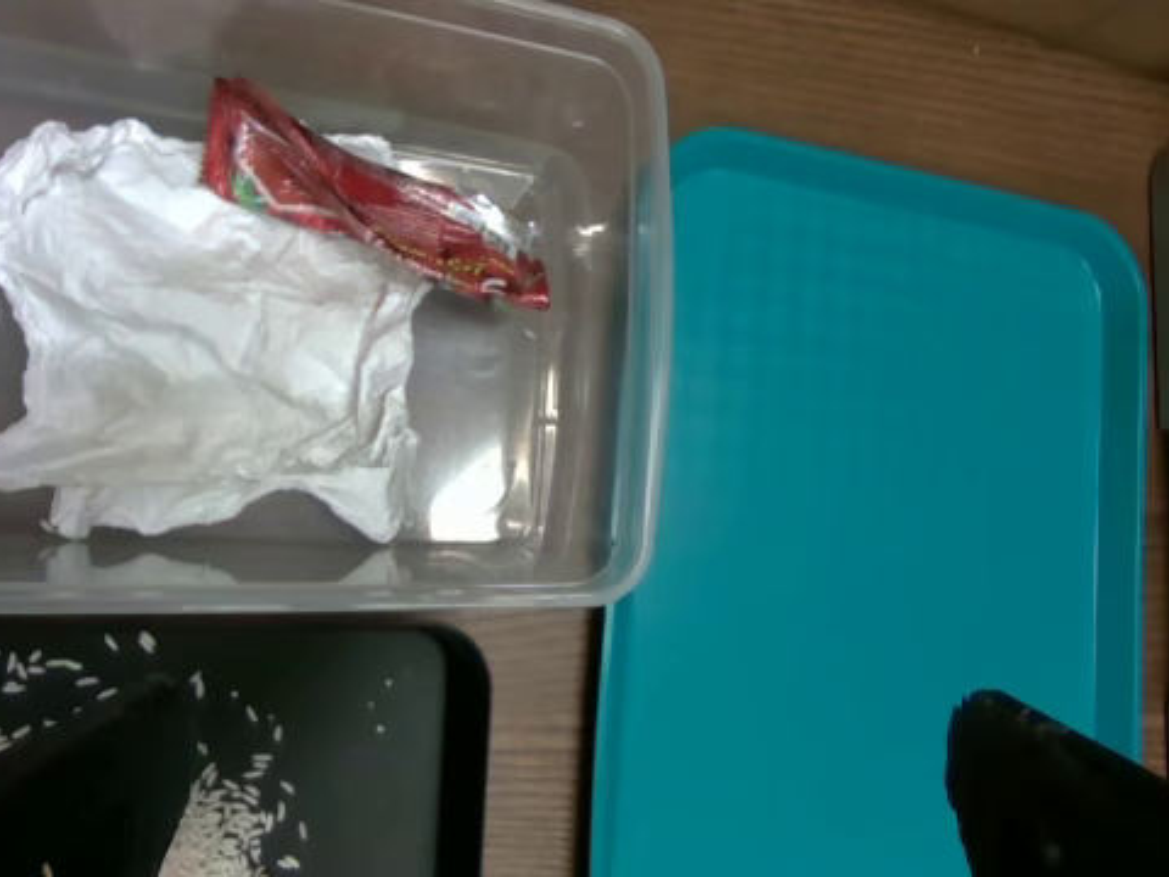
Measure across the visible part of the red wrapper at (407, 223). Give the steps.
Actual size ≈ 13.3 cm
Endpoints: (208, 126), (549, 293)
Apparent size = sqrt((549 - 208)^2 + (293 - 126)^2) = 380 px
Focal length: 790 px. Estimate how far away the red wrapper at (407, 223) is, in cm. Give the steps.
Distance from the camera = focal length * actual size / apparent size = 790 * 13.3 / 380 = 27.6 cm
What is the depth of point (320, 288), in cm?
28.7
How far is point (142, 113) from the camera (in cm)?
29.5
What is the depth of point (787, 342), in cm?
38.2
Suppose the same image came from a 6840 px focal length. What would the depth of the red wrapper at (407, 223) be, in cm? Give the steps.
Distance from the camera = focal length * actual size / apparent size = 6840 * 13.3 / 380 = 239.4 cm
